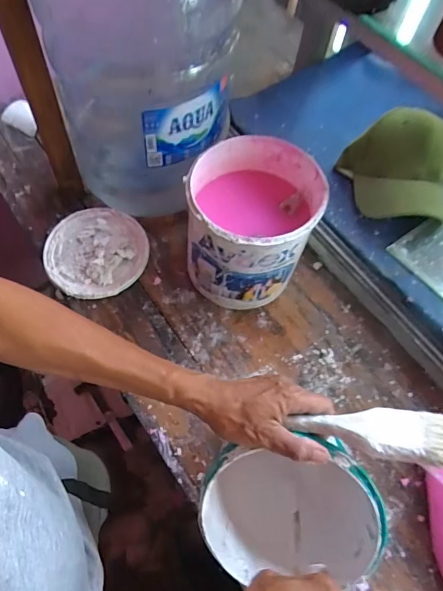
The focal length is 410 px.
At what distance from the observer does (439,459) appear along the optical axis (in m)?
0.314

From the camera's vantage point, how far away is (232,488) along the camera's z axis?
1.693 feet

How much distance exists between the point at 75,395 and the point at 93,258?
764mm

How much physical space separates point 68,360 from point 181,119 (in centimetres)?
39.4

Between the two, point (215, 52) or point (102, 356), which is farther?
point (215, 52)

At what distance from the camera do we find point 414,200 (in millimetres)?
698

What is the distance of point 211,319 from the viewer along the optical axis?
26.75 inches

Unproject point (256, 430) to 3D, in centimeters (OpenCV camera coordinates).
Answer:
(2.9, 12.1, 36.2)

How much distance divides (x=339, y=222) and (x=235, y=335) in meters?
0.268

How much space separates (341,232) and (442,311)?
0.194 meters

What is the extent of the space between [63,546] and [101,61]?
1.754ft

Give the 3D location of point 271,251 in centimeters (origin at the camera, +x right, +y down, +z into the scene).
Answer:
(6.1, -5.4, 55.3)

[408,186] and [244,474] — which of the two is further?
[408,186]

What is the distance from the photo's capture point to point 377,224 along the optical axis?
752mm

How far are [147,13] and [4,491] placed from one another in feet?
1.573

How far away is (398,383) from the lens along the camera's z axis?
656 mm

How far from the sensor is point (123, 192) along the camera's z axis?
2.336 ft

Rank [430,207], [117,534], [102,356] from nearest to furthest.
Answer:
[102,356] → [430,207] → [117,534]

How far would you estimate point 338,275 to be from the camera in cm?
71.9

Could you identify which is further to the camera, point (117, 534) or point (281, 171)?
point (117, 534)

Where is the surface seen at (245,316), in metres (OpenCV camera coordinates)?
(0.035, 0.038, 0.688)

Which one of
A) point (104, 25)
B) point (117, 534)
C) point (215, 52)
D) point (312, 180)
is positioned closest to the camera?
point (104, 25)

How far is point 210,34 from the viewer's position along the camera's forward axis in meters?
0.511
